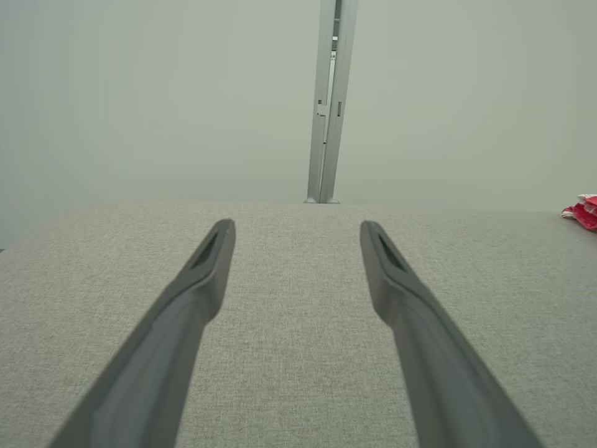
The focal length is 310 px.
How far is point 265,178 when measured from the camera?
821mm

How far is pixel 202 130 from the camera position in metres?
0.75

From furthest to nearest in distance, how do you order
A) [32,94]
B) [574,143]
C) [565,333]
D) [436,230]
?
[574,143]
[32,94]
[436,230]
[565,333]

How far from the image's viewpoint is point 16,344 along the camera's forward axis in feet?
0.79

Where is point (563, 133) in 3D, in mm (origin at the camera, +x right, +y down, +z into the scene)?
(727, -249, 821)

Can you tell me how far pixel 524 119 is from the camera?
2.610 ft

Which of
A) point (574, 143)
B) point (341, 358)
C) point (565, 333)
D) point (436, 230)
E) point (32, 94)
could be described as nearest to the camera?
point (341, 358)

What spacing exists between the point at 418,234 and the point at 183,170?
616 millimetres

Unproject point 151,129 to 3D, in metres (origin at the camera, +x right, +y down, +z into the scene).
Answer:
(-0.368, -0.237, 0.734)

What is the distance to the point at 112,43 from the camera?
636mm

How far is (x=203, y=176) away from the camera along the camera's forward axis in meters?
0.80

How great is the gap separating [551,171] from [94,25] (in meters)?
1.25

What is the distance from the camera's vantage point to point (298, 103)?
735mm

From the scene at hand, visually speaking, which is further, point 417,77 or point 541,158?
point 541,158

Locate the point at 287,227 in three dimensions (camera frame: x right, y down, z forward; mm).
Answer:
(-15, 4, 430)

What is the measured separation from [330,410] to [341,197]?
27.06 inches

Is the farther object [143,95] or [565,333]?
[143,95]

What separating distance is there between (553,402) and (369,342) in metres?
0.14

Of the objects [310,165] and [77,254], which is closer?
[77,254]

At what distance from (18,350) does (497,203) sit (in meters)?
1.08

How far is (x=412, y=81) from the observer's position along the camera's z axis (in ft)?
2.40

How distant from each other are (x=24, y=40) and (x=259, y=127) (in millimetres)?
561

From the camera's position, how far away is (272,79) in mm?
705
